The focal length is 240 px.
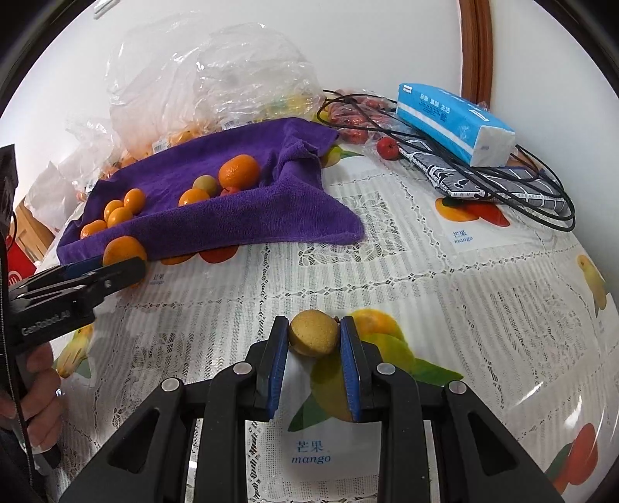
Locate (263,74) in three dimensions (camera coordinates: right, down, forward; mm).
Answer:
(-67, -247, 234)

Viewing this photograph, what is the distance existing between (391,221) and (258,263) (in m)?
0.10

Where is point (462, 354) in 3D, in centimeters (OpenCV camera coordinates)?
(8.0, 4.9, 10.4)

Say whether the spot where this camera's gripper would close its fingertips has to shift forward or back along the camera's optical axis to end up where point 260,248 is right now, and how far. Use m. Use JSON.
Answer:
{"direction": "forward", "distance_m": 0.045}

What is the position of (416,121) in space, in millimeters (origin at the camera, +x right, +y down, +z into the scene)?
(137, -190, 258)

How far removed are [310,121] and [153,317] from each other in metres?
0.29

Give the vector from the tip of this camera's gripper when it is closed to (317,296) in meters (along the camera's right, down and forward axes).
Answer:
(0.001, -0.016, 0.013)

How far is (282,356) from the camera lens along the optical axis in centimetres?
9.2

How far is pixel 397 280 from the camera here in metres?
0.14

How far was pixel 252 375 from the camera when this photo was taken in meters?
0.07

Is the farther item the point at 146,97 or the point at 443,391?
the point at 146,97

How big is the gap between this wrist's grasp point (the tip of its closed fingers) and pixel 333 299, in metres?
0.02

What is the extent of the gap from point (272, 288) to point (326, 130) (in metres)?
0.23

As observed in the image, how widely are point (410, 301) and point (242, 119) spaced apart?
1.078 feet

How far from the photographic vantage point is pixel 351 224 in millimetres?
170

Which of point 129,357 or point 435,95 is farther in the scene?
point 435,95

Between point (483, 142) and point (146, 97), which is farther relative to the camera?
point (146, 97)

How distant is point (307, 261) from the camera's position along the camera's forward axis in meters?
0.16

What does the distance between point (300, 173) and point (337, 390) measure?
15.4 centimetres

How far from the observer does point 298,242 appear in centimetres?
17.3

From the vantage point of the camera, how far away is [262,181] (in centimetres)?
21.8

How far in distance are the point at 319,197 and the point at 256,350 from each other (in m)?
0.11

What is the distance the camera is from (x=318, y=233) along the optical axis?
0.17m

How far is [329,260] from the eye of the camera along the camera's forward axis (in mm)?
159

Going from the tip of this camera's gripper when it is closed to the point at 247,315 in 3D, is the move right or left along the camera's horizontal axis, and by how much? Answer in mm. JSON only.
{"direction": "left", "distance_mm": 42}

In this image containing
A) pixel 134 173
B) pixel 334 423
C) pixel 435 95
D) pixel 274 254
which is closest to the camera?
pixel 334 423

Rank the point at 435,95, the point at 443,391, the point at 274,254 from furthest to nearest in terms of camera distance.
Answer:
the point at 435,95
the point at 274,254
the point at 443,391
